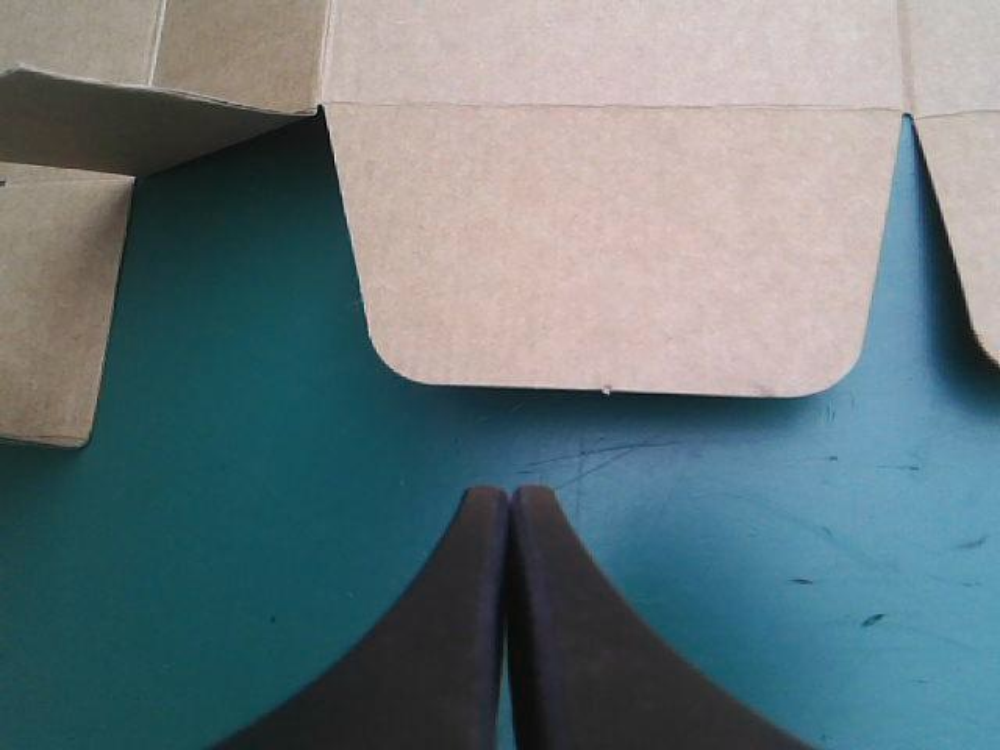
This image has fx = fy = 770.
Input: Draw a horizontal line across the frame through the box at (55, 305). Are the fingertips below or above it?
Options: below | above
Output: below
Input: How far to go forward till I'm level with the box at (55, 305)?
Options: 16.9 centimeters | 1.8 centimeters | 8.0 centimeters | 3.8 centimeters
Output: 16.9 centimeters
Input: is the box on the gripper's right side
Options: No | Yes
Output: No
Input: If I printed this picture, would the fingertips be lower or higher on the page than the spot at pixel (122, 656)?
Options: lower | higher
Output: higher
